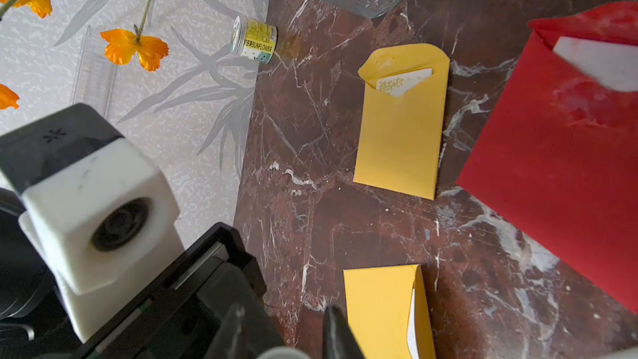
| the yellow envelope located at column 398, row 142 offset left or right of the jaws | 11.1 centimetres right |
| the red envelope located at column 593, row 188 left/right of gripper | Right |
| TCP aim correction toward the white card | 17.7 centimetres right and 5.1 centimetres up |
| the red envelope located at column 593, row 188 depth estimate | 16.3 centimetres |
| the white card depth value | 15.5 centimetres |
| forward reach from the fingertips to the yellow envelope located at column 398, row 142 | 20.5 centimetres |
